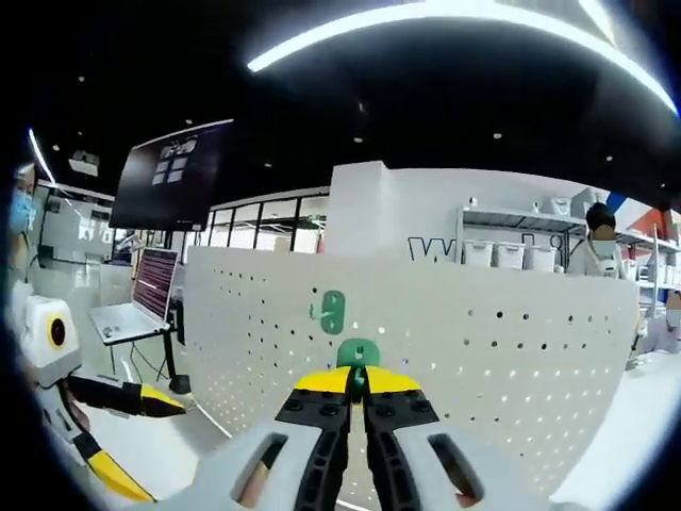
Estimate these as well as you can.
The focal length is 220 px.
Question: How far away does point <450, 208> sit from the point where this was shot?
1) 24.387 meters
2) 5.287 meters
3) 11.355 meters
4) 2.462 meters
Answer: 4)

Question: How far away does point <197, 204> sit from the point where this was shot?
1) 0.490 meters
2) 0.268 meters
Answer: 1)

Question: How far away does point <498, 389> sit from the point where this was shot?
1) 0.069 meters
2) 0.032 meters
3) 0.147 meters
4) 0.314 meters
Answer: 3)

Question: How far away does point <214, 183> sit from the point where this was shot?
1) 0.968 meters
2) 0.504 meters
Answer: 2)

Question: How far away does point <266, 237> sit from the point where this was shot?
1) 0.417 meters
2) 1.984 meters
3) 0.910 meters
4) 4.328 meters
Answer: 4)

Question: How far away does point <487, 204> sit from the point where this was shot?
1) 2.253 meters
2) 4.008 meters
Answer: 1)

